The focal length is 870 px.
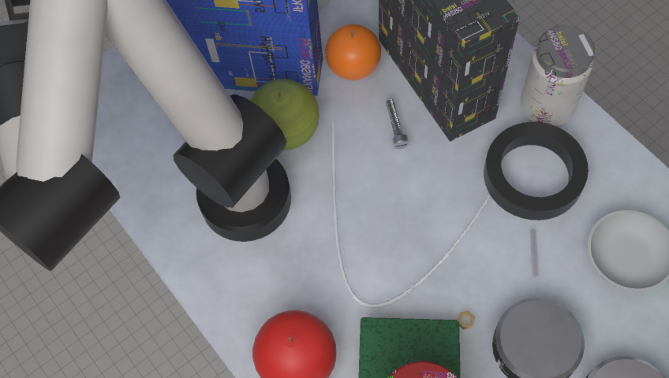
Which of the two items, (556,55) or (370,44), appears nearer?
(556,55)

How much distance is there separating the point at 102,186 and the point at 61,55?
0.355 feet

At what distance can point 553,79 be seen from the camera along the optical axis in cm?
89.4

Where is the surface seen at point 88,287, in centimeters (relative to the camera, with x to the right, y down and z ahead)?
(-49.0, 19.8, 173.3)

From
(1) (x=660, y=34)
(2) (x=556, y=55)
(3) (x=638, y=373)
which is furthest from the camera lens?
(1) (x=660, y=34)

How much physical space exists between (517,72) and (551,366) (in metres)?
0.359

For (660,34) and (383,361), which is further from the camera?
(660,34)

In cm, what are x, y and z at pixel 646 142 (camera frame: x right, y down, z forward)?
(65.4, -9.8, 182.1)

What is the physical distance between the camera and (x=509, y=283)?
0.898 meters

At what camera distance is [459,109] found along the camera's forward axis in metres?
0.916

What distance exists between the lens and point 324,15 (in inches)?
41.73

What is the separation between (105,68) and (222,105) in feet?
1.020

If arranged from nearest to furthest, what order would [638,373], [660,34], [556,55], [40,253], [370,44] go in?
[40,253] → [638,373] → [556,55] → [370,44] → [660,34]

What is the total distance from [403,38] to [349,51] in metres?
0.061

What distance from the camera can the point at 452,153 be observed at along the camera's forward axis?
0.968m

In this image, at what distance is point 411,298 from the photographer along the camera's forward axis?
2.939ft

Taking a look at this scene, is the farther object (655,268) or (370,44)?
(370,44)

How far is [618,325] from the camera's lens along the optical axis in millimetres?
873

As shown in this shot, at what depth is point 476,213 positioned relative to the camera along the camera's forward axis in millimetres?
931

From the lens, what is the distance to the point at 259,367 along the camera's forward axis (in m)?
0.815

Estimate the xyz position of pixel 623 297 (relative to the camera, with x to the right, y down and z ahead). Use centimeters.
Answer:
(29.5, 11.1, 88.6)

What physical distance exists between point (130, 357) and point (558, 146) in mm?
1029

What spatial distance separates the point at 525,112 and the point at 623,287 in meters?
0.226
